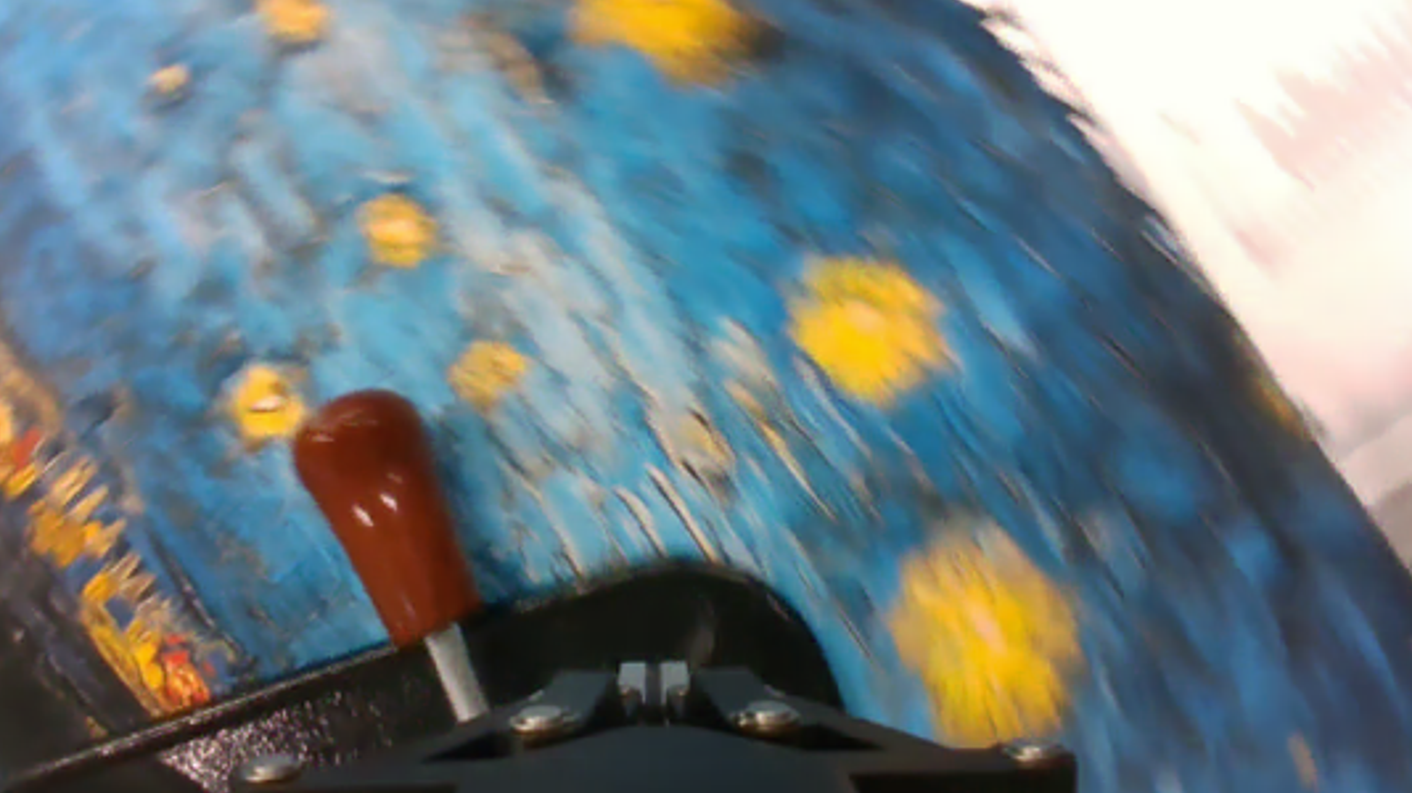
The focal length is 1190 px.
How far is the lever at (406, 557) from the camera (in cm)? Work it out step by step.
Real size: about 3.0 cm
Endpoints: (358, 575), (457, 538)
Size in pixels = sqrt((457 - 358)^2 + (575 - 538)^2) = 106 px
Depth = focal length * real size / size in pixels = 1190 * 3.0 / 106 = 33.7 cm
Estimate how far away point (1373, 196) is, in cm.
37.8
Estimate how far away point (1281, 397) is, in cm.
38.0
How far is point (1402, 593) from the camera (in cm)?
37.8
